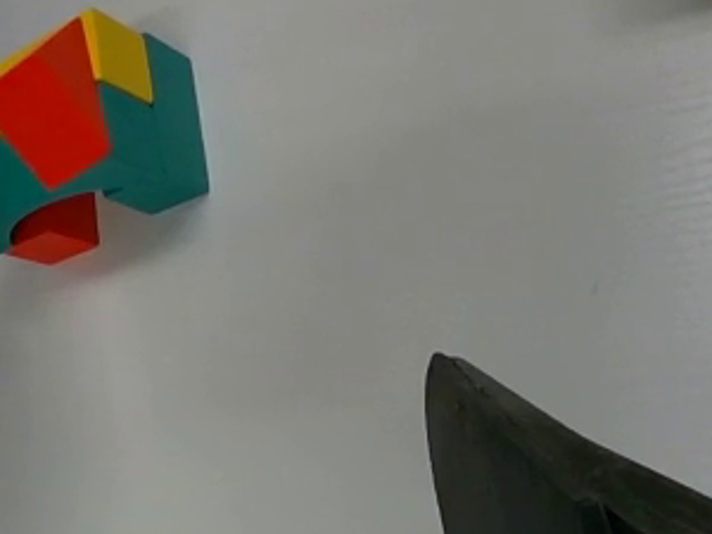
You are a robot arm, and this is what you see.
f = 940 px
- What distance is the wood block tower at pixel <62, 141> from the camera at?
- 25.7 cm
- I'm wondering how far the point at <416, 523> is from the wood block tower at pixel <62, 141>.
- 14.2 cm
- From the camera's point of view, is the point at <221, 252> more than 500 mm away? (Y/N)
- N
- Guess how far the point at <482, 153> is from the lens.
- 26.1 cm
